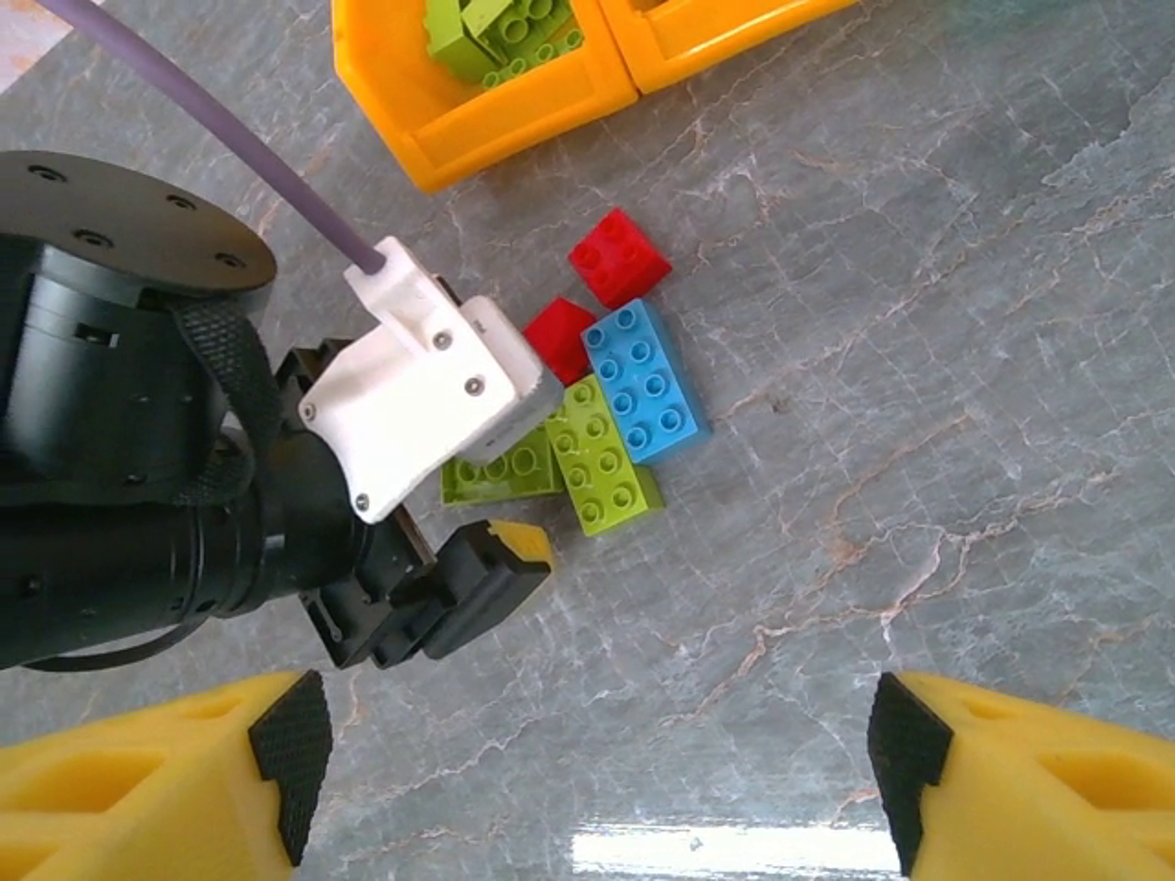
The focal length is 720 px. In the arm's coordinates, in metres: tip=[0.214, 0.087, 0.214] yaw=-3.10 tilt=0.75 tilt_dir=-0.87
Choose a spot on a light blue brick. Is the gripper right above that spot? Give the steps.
Light blue brick: at (634, 356)
Where the gripper would land: (865, 583)
Gap right in the picture: about -0.084 m
Gap up in the picture: about 0.092 m
Picture right, in the arm's axes = (cos(yaw), sin(yaw)) = (cos(-3.10), sin(-3.10)) = (-0.999, -0.042)
Picture up, in the arm's axes = (-sin(yaw), cos(yaw)) = (0.042, -0.999)
Move = gap right * picture right + gap up * picture up = -0.084 * (-0.999, -0.042) + 0.092 * (0.042, -0.999) = (0.088, -0.088) m
New position = tip + move = (0.214, 0.087) + (0.088, -0.088) = (0.302, -0.001) m
Distance to move = sqrt(0.088^2 + (-0.088)^2) = 0.124 m
Lined up (within 0.02 m)? 0.124 >= 0.02, so no
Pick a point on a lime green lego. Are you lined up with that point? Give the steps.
Lime green lego: at (614, 490)
Where the gripper would land: (865, 583)
Gap right in the picture: about -0.094 m
Gap up in the picture: about 0.036 m
Picture right, in the arm's axes = (cos(yaw), sin(yaw)) = (cos(-3.10), sin(-3.10)) = (-0.999, -0.042)
Picture up, in the arm's axes = (-sin(yaw), cos(yaw)) = (0.042, -0.999)
Move = gap right * picture right + gap up * picture up = -0.094 * (-0.999, -0.042) + 0.036 * (0.042, -0.999) = (0.095, -0.032) m
New position = tip + move = (0.214, 0.087) + (0.095, -0.032) = (0.309, 0.055) m
Distance to move = sqrt(0.095^2 + (-0.032)^2) = 0.100 m
Lined up (within 0.02 m)? 0.100 >= 0.02, so no
